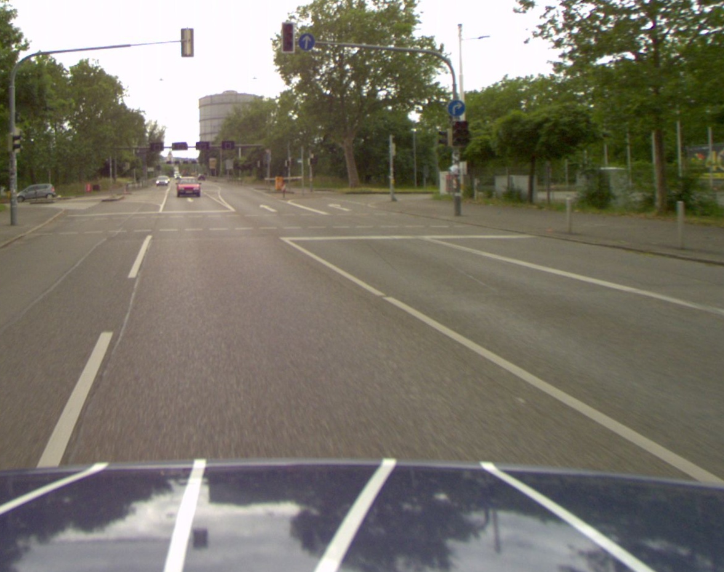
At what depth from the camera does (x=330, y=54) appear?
129ft

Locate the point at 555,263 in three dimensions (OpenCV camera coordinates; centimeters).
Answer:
(346, -54, 1229)

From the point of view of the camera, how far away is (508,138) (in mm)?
22442

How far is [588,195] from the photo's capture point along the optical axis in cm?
2169

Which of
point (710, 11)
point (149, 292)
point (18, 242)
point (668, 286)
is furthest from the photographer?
point (710, 11)

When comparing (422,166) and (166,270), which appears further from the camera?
(422,166)

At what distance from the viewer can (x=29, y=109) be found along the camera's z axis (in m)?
22.8

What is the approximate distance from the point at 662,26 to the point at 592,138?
5.64 metres

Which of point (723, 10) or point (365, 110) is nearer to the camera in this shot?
point (723, 10)

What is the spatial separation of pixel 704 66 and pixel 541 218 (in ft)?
19.7

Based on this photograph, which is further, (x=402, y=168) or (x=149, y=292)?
(x=402, y=168)

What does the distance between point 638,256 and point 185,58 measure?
526 inches

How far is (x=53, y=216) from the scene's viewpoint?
20446mm

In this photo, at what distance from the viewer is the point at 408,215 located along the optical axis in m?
23.3

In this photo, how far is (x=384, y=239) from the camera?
15.4 m

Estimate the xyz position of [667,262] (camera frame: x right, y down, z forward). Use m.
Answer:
(5.31, -0.59, 12.41)

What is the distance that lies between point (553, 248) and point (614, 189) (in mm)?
7649

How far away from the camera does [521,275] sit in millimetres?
10548

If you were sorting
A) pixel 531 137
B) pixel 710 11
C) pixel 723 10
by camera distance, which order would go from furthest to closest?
pixel 531 137, pixel 723 10, pixel 710 11

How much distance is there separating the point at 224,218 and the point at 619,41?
44.6ft

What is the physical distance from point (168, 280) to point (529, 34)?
51.3 feet

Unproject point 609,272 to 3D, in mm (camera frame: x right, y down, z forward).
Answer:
(3997, -356, 11344)

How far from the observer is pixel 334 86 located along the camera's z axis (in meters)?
39.7
